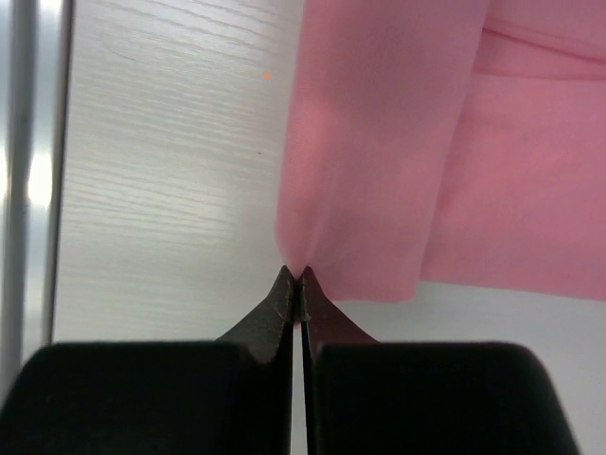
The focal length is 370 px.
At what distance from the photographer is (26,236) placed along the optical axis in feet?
0.557

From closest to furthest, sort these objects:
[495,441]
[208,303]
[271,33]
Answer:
1. [495,441]
2. [271,33]
3. [208,303]

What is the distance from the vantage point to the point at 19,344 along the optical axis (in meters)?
0.181

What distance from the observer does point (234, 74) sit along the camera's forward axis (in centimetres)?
16.4

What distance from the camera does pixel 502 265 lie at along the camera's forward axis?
0.194m

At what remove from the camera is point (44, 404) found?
31 mm

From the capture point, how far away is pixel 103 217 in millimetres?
173

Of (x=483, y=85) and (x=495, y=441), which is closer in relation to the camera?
(x=495, y=441)

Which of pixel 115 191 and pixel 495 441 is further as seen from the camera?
pixel 115 191

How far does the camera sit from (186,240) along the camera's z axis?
0.586 feet

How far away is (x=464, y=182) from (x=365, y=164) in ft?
0.165

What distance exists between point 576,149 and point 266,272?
0.163m

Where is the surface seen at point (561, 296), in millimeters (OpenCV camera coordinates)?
(146, 38, 205)

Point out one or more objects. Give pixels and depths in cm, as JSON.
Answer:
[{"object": "pink shirt", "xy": [398, 143], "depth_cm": 16.9}]

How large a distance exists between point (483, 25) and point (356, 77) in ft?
0.199

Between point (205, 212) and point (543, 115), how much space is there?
166 millimetres

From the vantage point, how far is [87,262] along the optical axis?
0.176m

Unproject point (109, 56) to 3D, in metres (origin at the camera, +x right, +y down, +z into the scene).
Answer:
(-0.083, -0.074, 0.158)
